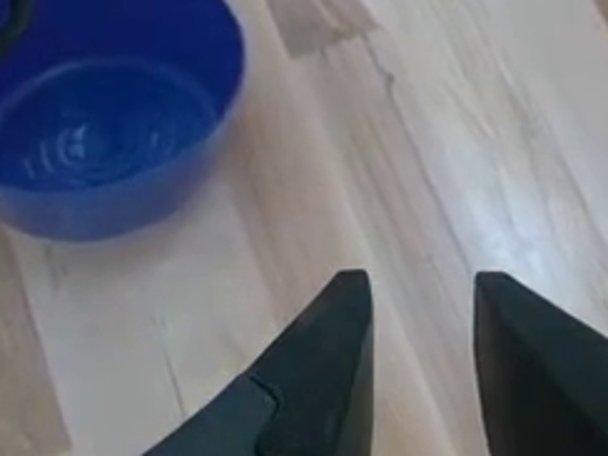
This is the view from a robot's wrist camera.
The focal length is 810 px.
From the lens, the spot at (347, 310) is about 0.093 metres away.
The z-distance from the camera to the spot at (120, 145) is 0.324 metres.
The spot at (125, 370) has a depth from the camera of 0.314 metres.
The camera sees the spot at (392, 367) at a depth of 0.309 metres.
